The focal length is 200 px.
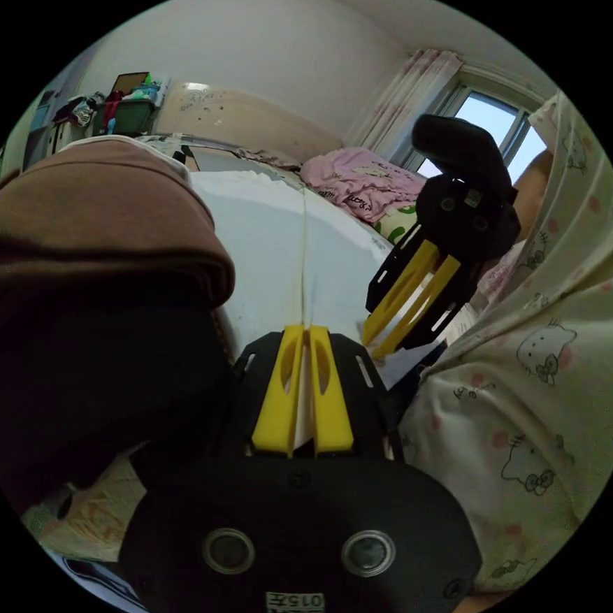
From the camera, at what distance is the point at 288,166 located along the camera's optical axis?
6.138ft

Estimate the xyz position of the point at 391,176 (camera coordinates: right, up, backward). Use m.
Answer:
(0.696, 1.081, -1.346)

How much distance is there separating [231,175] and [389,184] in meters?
1.191

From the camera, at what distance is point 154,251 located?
0.079 m

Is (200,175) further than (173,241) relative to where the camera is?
Yes

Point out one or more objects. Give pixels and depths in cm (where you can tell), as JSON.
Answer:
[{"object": "white long sleeve", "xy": [274, 227]}, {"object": "brown garment", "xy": [84, 212]}, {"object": "pink blanket", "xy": [358, 177], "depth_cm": 131.6}]

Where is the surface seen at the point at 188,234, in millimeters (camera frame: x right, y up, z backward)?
(-69, 44, -100)

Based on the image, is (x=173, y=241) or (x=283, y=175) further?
(x=283, y=175)

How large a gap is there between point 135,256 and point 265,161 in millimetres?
2199

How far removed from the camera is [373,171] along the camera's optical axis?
1.403 metres

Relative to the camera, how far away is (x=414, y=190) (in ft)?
4.256

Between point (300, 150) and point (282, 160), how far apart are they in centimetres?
90.8

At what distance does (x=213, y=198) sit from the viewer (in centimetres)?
41.3

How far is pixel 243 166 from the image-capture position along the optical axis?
3.660ft

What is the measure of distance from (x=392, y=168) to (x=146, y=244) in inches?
80.19

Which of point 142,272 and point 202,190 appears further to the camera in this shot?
point 202,190

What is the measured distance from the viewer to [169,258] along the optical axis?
90 millimetres

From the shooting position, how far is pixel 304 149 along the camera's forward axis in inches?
93.73
